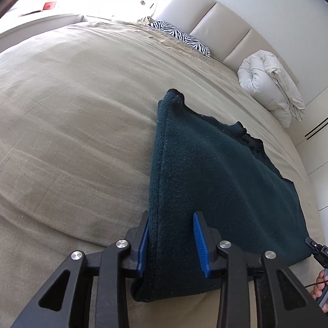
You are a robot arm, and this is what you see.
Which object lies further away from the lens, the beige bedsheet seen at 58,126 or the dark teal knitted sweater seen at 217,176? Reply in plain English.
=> Of the beige bedsheet seen at 58,126 and the dark teal knitted sweater seen at 217,176, the more remote from the camera is the dark teal knitted sweater.
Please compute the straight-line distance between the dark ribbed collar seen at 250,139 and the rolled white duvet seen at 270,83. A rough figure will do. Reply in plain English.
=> Measured in 3D, the distance from the dark ribbed collar seen at 250,139 to the rolled white duvet seen at 270,83 is 99 centimetres.
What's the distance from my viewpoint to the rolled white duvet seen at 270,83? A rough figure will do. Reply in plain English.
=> Relative to the camera, the rolled white duvet seen at 270,83 sits at a depth of 86 centimetres.
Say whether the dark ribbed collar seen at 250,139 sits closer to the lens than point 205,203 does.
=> no
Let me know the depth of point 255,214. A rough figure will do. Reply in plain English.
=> Point 255,214 is at a depth of 18 centimetres.
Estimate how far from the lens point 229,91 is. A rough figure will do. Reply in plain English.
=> The estimated depth of point 229,91 from the camera is 61 centimetres.
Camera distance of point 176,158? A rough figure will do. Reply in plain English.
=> The z-distance from the camera to point 176,158 is 15 centimetres.
